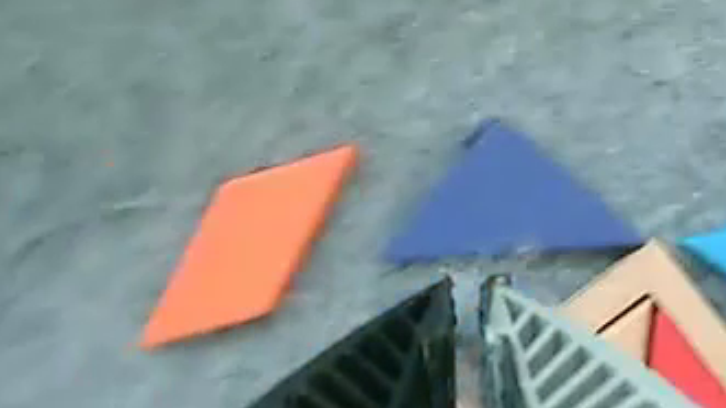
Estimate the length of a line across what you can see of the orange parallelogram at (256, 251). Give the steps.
Real size ≈ 2.7 cm
Edges: (201, 221), (295, 272)
Size in pixels = √((295 - 201)² + (272 - 221)²) = 107 px
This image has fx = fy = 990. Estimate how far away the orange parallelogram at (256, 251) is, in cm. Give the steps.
Distance from the camera = focal length × real size / size in pixels = 990 × 2.7 / 107 = 25.0 cm
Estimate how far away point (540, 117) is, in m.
0.250
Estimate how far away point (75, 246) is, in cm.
25.7
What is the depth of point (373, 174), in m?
0.253
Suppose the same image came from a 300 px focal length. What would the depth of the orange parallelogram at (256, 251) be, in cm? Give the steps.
Distance from the camera = focal length × real size / size in pixels = 300 × 2.7 / 107 = 7.6 cm
